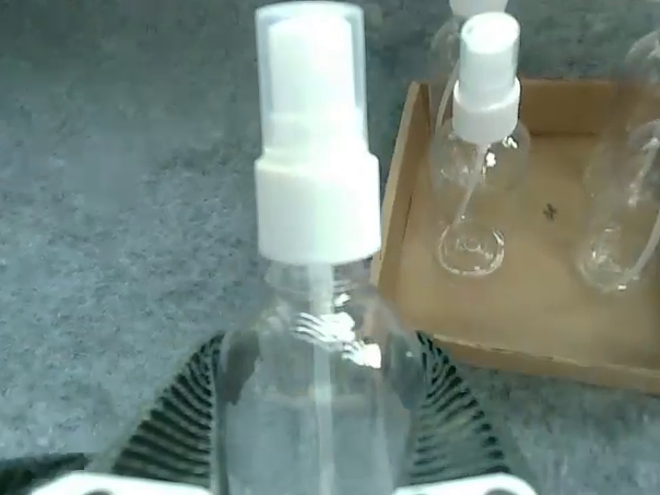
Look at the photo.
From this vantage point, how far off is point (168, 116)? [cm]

Estimated at 37.2 centimeters.

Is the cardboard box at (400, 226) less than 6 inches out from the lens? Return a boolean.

False

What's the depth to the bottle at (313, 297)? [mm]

It's about 87 millimeters away.

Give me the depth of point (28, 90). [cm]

I'd say 42.8 centimeters.

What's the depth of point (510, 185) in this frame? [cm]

Maybe 19.3 centimeters.

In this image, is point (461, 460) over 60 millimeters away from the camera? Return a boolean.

True

